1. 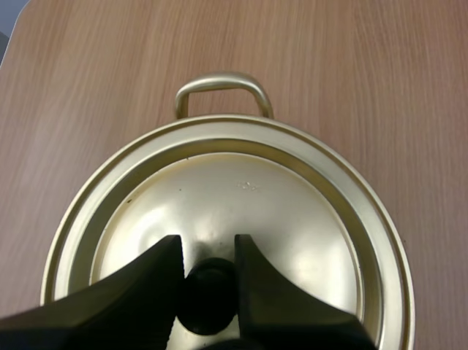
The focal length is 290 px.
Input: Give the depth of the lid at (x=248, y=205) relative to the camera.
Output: Roughly 5.7 inches.
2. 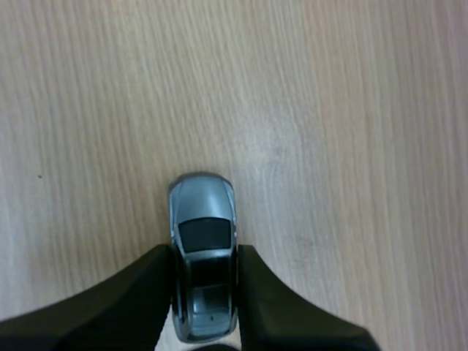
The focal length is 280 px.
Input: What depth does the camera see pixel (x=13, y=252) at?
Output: Roughly 4.8 inches.
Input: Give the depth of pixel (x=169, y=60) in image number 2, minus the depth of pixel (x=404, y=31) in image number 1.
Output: -4.5 inches.
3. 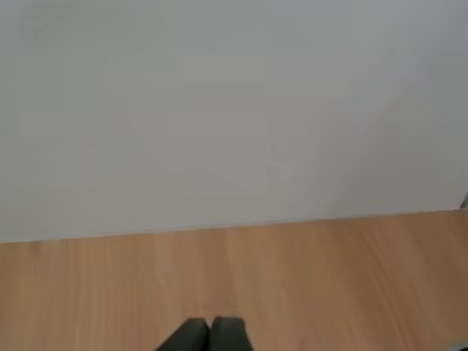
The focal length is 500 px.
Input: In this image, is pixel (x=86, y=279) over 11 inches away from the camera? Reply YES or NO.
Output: YES.
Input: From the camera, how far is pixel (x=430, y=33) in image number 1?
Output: Roughly 9.2 inches.
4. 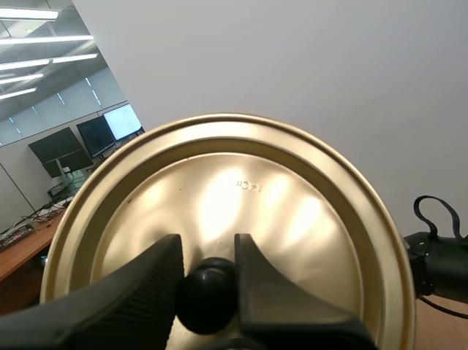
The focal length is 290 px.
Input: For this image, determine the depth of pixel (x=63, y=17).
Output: Roughly 136.4 inches.
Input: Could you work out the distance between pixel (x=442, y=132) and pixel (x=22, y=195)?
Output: Roughly 121.5 inches.
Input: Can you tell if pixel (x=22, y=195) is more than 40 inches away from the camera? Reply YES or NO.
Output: YES.
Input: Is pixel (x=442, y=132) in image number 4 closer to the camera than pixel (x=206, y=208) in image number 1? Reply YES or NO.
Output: NO.
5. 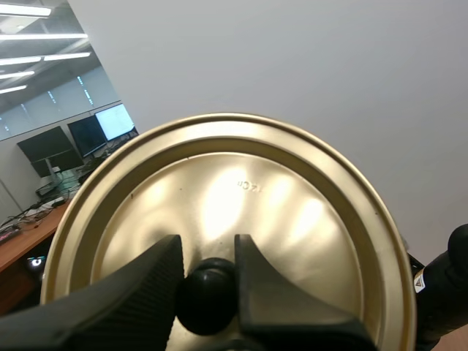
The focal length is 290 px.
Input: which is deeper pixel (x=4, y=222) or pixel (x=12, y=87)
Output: Pixel (x=12, y=87).
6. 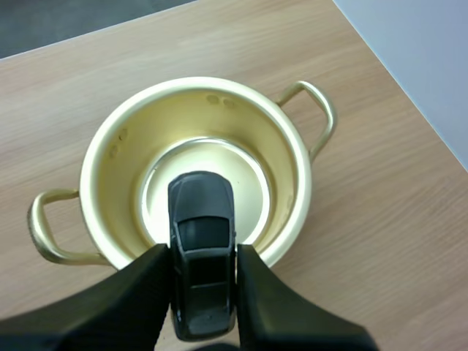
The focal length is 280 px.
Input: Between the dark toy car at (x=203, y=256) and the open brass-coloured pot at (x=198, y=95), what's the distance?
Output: Roughly 6.3 inches.
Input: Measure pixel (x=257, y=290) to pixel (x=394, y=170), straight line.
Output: Roughly 10.3 inches.
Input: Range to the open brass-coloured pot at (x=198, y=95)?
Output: Roughly 9.1 inches.
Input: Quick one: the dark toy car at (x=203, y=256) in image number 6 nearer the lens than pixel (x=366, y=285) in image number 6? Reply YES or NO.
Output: YES.
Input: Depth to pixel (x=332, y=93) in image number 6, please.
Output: Roughly 12.4 inches.
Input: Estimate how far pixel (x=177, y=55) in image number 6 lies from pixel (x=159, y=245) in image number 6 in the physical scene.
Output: Roughly 10.9 inches.
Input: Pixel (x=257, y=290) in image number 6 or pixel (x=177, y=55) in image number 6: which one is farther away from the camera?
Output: Pixel (x=177, y=55) in image number 6.
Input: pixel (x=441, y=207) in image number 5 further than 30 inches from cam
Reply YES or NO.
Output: NO.
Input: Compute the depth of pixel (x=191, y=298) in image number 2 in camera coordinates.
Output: Roughly 4.2 inches.
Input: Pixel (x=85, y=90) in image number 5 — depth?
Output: Roughly 147.7 inches.
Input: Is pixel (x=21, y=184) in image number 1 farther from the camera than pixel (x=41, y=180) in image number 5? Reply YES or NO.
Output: NO.
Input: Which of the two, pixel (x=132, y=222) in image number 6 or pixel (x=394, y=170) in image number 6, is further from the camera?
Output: Pixel (x=394, y=170) in image number 6.
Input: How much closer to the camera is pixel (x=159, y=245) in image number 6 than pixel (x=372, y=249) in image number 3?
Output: 18.4 inches.
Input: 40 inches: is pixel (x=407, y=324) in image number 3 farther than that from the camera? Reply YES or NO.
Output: NO.
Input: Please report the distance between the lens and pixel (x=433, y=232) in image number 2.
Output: Roughly 6.0 inches.
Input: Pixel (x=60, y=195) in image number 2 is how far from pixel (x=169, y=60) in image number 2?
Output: Roughly 3.0 inches.
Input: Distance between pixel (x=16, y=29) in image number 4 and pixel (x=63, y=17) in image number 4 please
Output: Roughly 23.5 inches.
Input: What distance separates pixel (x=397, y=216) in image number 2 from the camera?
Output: Roughly 5.8 inches.
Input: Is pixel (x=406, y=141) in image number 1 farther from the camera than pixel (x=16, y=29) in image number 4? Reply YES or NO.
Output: NO.
